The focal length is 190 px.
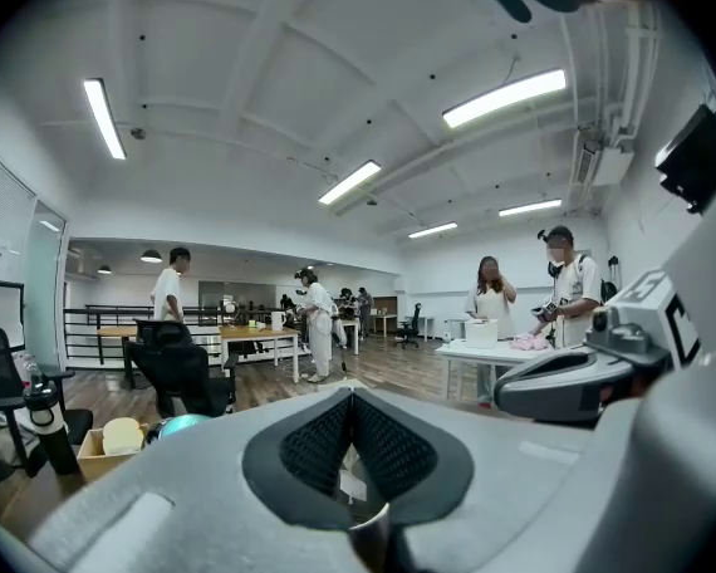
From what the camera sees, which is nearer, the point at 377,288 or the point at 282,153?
the point at 282,153

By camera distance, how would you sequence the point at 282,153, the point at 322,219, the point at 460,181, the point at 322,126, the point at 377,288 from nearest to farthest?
the point at 322,126, the point at 282,153, the point at 460,181, the point at 322,219, the point at 377,288

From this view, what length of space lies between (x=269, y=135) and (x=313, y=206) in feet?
6.457

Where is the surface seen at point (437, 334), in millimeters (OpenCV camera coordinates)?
(2435, 1455, 5410)

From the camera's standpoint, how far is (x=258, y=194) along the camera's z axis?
11.177 ft

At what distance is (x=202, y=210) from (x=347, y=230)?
331.9 cm

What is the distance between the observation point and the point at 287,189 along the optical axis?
12.101 ft

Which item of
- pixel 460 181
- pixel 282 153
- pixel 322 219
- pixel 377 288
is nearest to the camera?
pixel 282 153

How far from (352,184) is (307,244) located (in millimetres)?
1992

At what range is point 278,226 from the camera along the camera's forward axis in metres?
3.698

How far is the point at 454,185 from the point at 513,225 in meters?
2.181

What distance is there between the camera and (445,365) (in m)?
1.361

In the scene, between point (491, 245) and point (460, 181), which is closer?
point (460, 181)

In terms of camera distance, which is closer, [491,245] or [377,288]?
[491,245]

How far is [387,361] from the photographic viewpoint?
3581mm

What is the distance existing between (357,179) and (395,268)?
13.079 ft

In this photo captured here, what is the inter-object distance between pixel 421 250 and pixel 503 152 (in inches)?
142.69

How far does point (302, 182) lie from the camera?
3553 millimetres

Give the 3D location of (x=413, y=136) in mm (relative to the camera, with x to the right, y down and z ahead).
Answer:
(875, -2349, 2486)

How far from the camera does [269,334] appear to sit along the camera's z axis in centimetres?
226.1

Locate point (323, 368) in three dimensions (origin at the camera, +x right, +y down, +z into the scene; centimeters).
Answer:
(-48.6, 116.1, 249.9)

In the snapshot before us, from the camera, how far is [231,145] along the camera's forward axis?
233.8cm

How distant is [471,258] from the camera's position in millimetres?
4785
